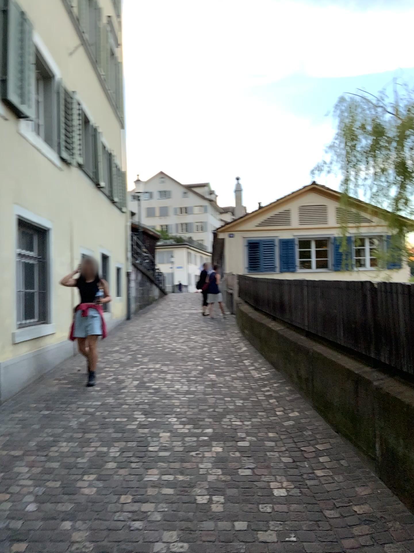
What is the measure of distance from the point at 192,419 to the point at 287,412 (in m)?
0.93

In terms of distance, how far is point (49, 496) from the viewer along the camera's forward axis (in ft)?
9.64

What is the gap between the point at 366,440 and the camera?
325 centimetres

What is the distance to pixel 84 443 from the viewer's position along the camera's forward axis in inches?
151

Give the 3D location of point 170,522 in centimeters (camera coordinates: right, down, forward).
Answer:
(-21, 145, 266)

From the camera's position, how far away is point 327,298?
4301mm

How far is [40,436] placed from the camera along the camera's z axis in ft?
13.0

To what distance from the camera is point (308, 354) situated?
15.6 feet

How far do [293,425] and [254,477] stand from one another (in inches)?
41.7

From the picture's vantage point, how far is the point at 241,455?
3.57m

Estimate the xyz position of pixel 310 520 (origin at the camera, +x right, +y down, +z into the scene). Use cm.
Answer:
(61, 145, 268)

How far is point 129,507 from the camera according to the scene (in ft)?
9.25

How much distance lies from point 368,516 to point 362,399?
0.83 metres

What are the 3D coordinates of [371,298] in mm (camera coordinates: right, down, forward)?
(1211, 203, 3389)

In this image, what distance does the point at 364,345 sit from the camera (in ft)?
11.5
